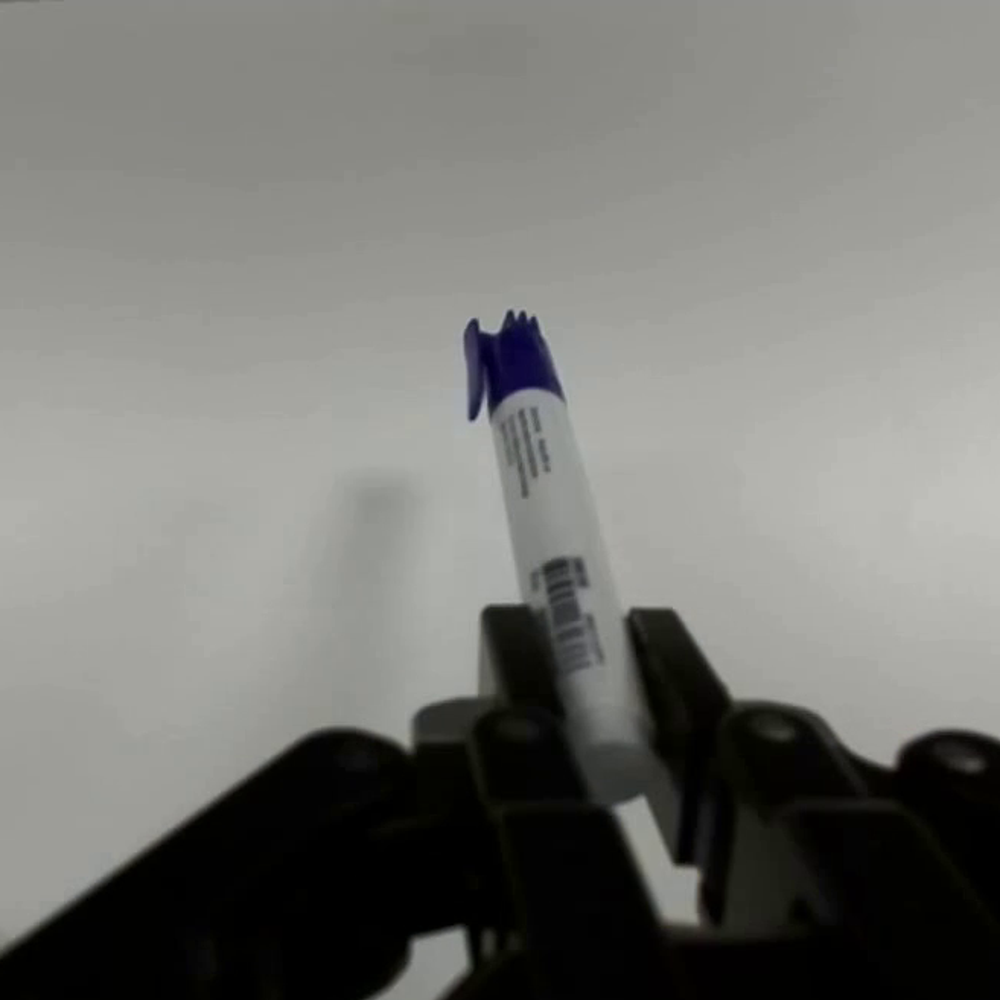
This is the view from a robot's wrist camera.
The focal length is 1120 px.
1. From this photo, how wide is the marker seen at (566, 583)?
0.6 inches.
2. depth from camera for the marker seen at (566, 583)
6.5 inches.
